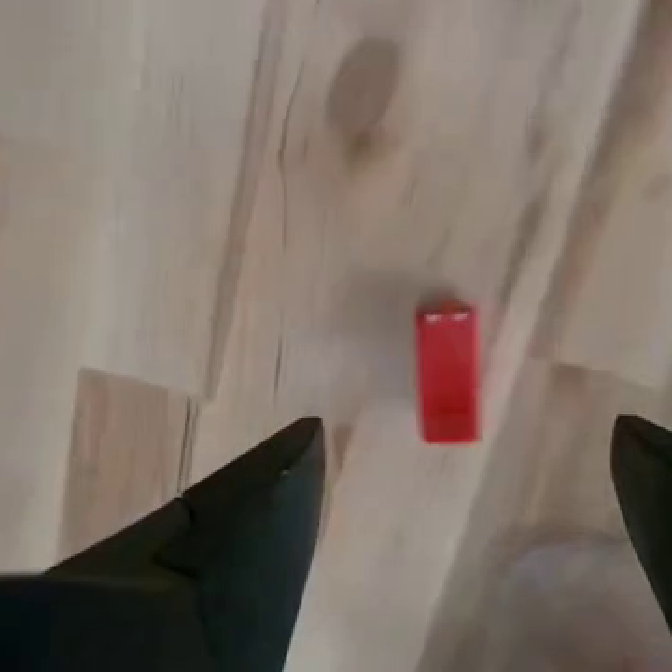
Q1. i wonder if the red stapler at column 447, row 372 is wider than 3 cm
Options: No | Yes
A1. No

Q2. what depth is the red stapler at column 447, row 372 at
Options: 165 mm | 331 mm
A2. 165 mm

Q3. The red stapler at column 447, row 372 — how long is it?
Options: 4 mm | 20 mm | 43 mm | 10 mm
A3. 43 mm

